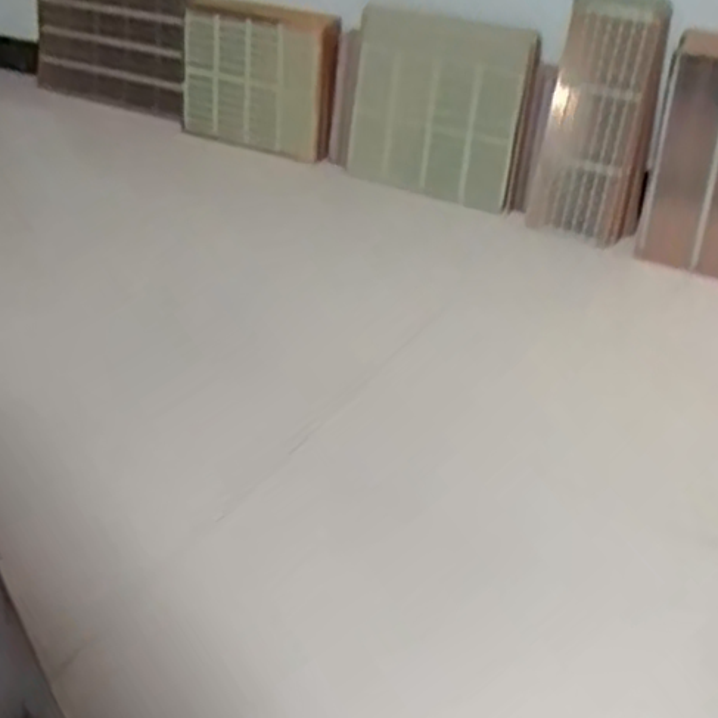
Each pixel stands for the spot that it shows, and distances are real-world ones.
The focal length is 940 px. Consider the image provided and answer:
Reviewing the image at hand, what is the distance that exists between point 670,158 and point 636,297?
0.712ft

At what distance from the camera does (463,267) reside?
1619 millimetres

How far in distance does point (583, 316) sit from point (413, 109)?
45.3 centimetres

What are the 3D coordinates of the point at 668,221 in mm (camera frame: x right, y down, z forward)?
(481, -213, 1445)

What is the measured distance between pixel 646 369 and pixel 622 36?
0.514m

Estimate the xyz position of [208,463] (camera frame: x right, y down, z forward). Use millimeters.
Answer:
(-185, 129, 1170)

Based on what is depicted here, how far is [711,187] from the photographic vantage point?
1.396 m

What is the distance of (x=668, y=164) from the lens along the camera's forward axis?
1.424 m

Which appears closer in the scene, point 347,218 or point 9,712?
point 9,712

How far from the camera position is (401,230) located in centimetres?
166.6

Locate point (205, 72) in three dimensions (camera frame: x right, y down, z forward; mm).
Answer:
(-267, -500, 1659)

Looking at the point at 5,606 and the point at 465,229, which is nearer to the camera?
the point at 5,606

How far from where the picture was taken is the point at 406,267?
1.646m

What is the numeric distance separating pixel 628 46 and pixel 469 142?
29.8cm

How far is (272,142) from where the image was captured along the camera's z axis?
66.74 inches

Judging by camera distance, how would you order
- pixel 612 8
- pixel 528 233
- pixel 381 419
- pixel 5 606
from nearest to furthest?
pixel 5 606, pixel 381 419, pixel 612 8, pixel 528 233

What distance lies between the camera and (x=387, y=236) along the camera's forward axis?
1.669 metres

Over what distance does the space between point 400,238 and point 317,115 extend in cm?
28.4

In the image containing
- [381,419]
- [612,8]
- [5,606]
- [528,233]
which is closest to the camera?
[5,606]

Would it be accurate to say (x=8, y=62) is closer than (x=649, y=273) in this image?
No

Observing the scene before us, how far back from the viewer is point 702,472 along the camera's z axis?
1242mm

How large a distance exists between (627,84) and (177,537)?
95.5 cm

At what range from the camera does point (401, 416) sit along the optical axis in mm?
1262
